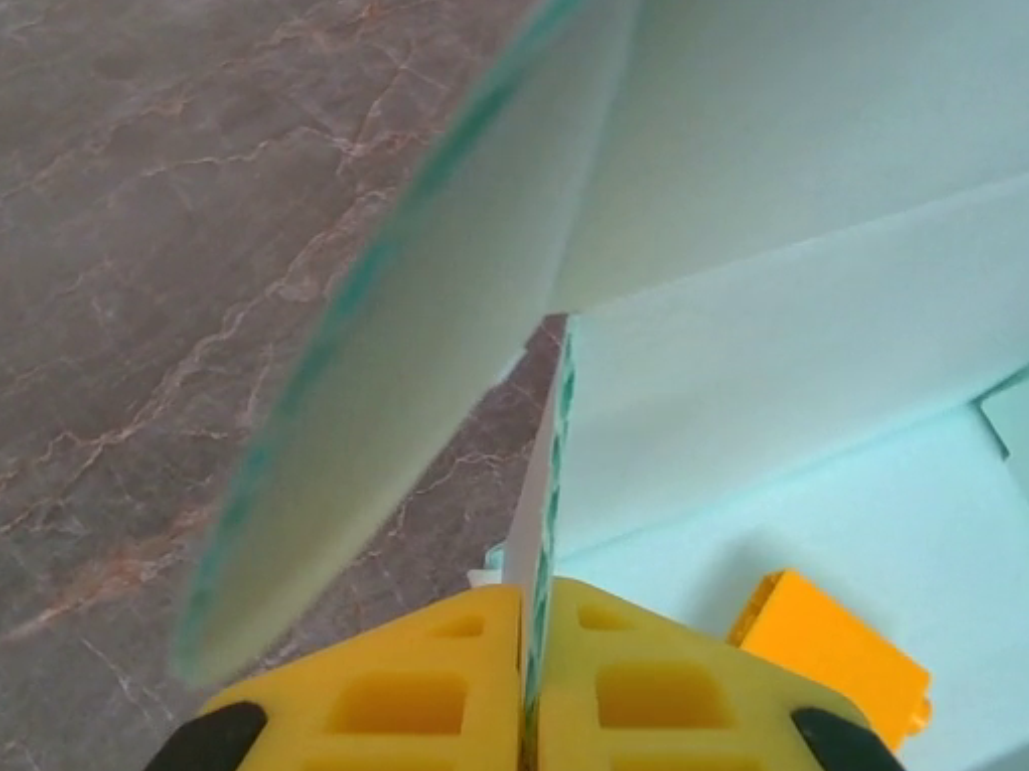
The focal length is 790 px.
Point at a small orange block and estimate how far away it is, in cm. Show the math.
Location: (792, 623)
Edges: (751, 600), (930, 717)
Size in the image = √((930 - 751)² + (717 - 600)²) = 214 px
Real size ≈ 4.6 cm
Depth = focal length × real size / size in the image = 790 × 4.6 / 214 = 17.0 cm
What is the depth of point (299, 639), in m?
0.18
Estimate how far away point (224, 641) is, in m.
0.18
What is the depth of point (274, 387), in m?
0.20
